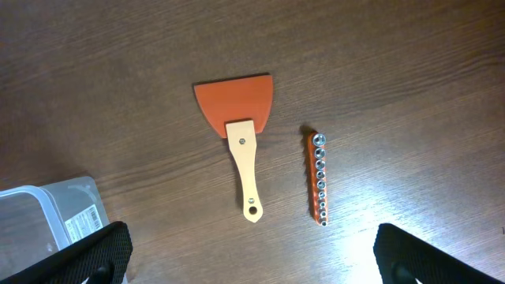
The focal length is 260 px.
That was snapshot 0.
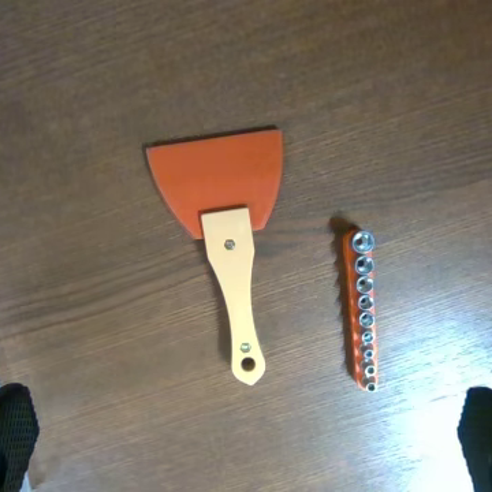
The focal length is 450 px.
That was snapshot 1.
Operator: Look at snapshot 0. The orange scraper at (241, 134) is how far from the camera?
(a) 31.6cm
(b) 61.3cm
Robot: (a)
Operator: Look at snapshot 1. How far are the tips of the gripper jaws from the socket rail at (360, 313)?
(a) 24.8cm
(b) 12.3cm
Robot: (a)
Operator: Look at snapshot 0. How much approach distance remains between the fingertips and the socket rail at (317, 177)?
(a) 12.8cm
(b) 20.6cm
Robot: (b)
